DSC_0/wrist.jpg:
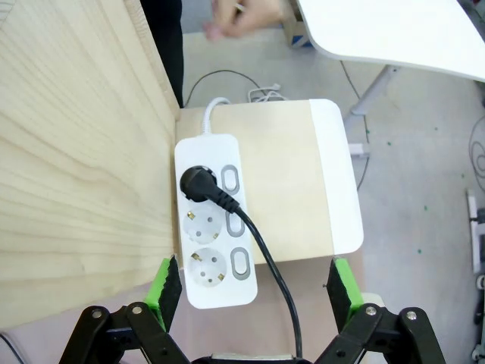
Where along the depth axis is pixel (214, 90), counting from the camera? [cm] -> 141.1
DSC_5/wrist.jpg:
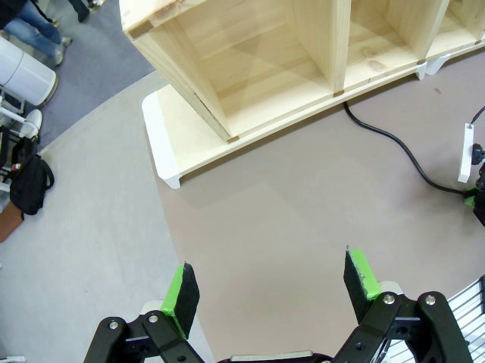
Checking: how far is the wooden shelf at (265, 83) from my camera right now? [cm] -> 44.2
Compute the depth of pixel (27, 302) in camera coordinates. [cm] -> 155.2
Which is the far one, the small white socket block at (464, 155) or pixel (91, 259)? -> pixel (91, 259)
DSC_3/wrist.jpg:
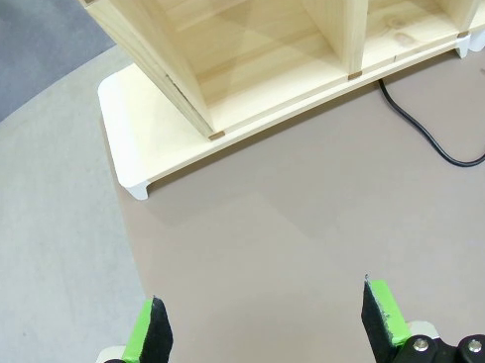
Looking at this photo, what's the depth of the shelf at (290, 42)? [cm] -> 45.0
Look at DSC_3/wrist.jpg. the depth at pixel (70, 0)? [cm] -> 178.2
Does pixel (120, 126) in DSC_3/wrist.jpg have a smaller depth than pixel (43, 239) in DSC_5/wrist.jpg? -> yep
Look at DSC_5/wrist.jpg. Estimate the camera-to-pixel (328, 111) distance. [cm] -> 47.2
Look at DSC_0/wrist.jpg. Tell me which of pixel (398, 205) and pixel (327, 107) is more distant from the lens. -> pixel (398, 205)
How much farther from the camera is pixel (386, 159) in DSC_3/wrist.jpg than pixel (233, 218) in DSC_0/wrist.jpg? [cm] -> 18.4
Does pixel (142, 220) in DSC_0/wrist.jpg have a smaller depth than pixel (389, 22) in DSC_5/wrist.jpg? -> yep
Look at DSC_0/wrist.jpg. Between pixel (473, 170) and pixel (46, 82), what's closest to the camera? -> pixel (46, 82)
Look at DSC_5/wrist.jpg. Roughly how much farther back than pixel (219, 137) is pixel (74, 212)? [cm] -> 109.8
